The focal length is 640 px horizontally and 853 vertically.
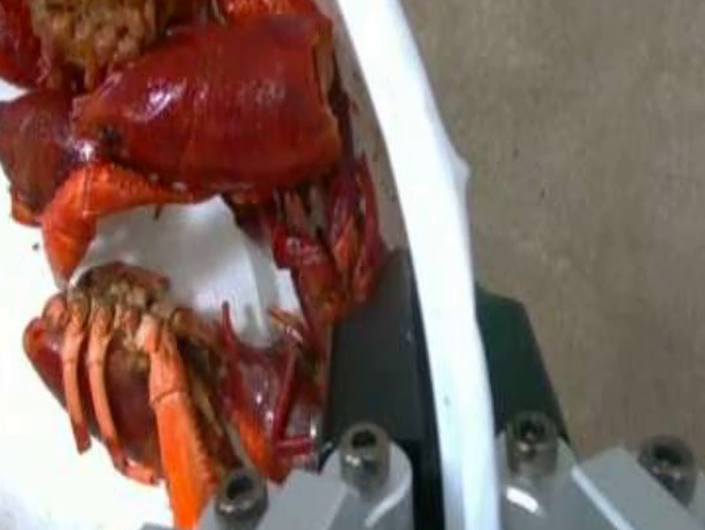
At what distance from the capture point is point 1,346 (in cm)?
19.6

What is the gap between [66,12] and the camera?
0.513 ft

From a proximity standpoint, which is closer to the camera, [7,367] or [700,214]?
[7,367]

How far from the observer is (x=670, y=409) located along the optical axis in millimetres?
675

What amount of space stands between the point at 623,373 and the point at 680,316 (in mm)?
75

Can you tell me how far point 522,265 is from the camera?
2.410ft

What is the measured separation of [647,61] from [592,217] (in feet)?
0.449

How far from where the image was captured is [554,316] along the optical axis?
0.723m

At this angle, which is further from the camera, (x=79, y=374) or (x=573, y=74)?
(x=573, y=74)

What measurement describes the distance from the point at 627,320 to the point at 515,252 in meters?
0.132

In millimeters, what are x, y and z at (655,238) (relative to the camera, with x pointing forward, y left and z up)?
(676, -325, 21)

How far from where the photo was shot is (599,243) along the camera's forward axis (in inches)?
27.50

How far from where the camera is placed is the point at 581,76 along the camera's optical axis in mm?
698

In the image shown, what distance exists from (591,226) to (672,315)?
0.356 feet

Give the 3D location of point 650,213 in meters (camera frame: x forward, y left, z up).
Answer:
(0.677, -0.320, 0.041)

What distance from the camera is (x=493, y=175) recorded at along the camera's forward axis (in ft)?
2.430

